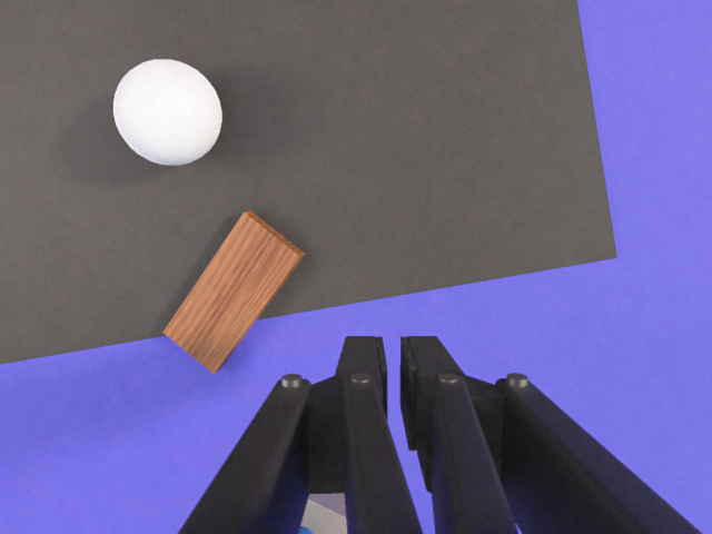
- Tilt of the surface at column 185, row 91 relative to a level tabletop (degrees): 51
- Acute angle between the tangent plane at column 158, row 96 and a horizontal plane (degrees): 23
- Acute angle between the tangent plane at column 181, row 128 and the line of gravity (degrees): 42
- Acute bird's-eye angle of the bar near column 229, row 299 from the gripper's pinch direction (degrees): 53
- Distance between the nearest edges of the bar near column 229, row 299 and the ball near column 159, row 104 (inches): 1.1
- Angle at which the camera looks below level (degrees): 75
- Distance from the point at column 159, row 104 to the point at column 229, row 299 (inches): 3.3
